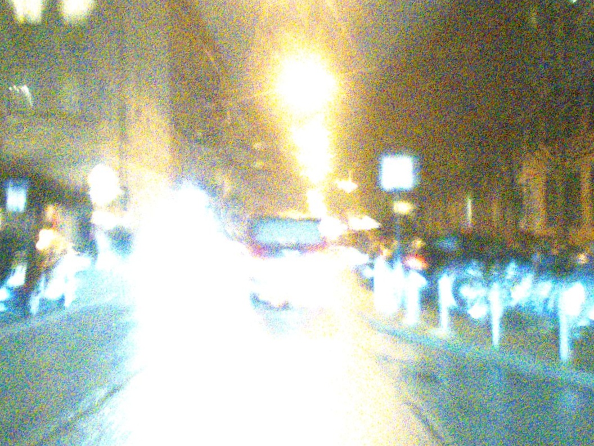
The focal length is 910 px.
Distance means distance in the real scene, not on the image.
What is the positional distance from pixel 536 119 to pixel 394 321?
13.7m

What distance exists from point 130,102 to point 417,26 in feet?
91.2

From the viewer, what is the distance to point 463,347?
1204 cm

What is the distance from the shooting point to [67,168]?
33.9 meters

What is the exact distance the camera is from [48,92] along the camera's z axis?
32.8m

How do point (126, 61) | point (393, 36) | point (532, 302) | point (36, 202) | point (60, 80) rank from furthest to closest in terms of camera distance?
point (126, 61) → point (60, 80) → point (36, 202) → point (393, 36) → point (532, 302)

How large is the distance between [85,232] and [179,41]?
27.7 metres

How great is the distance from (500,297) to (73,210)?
23.3 meters

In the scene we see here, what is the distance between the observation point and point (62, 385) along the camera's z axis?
29.6ft

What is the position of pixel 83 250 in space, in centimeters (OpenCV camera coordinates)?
(-810, 99, 3466)

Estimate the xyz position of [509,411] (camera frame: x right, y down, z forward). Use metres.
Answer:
(1.88, 1.59, 7.98)

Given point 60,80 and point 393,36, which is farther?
point 60,80

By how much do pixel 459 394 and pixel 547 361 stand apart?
2.03 meters

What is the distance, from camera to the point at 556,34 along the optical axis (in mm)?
26415

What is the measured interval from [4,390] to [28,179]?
2346cm

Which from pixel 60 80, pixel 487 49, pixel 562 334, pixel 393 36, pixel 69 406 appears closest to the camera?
pixel 69 406

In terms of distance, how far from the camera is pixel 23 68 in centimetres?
3298

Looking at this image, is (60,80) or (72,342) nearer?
(72,342)

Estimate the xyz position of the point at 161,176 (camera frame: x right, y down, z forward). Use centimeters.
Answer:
(-777, -254, 5247)

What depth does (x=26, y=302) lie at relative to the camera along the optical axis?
16644 mm

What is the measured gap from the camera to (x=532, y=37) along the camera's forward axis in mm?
25746

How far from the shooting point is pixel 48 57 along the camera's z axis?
3284cm
